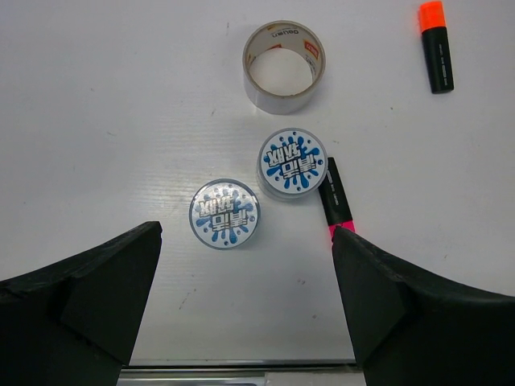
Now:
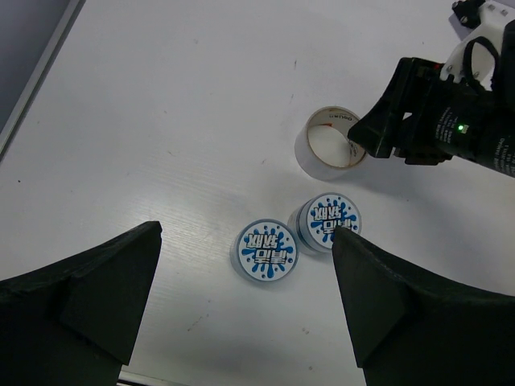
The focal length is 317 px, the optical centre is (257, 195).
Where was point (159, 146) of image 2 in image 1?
[97, 129]
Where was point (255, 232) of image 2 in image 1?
[206, 198]
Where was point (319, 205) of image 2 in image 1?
[272, 148]
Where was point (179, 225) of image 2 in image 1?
[141, 207]
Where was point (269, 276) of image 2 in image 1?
[233, 241]
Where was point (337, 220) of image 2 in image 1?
[297, 159]
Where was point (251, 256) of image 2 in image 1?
[207, 225]
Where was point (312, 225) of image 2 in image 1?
[269, 173]
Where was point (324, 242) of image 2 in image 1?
[287, 188]
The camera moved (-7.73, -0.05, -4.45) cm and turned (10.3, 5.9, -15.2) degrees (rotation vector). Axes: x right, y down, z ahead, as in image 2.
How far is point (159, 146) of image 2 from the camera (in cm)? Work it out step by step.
In image 1: (97, 129)
Lens distortion: small
With the camera's turn undone = (97, 129) rotated by (-10.3, -5.9, 15.2) degrees = (77, 140)
Shift in x = 77 - 159 = -82 px
Pixels from centre = 77 - 257 = -180 px
Depth = (focal length * move right - pixels from centre * move ahead) / shift = (317 * (-7.73) - (-180) * (-4.45)) / (-82) = (-2450.41 - 801) / (-82) = -3251.41 / (-82) = 39.7 cm
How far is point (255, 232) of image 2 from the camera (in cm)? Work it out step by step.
In image 1: (206, 198)
Lens distortion: small
With the camera's turn undone = (206, 198) rotated by (-10.3, -5.9, 15.2) degrees = (164, 237)
Shift in x = 164 - 255 = -91 px
Pixels from centre = 164 - 257 = -93 px
Depth = (focal length * move right - pixels from centre * move ahead) / shift = (317 * (-7.73) - (-93) * (-4.45)) / (-91) = (-2450.41 - 413.85) / (-91) = -2864.26 / (-91) = 31.5 cm
